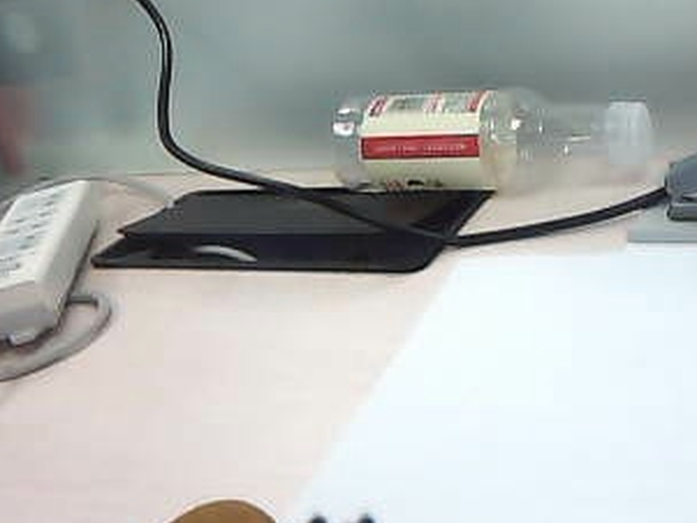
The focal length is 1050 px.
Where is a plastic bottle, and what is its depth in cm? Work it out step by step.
Pixel: (508, 140)
Edge pixels: (334, 140), (651, 140)
Apparent size = 651 − 334 = 317 px
Real size ≈ 20.5 cm
Distance from the camera = focal length × real size / apparent size = 1050 × 20.5 / 317 = 67.9 cm
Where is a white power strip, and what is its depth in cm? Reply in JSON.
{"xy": [15, 283], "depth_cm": 61.1}
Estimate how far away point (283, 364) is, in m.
0.539
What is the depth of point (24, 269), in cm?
62.9
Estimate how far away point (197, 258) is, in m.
0.685
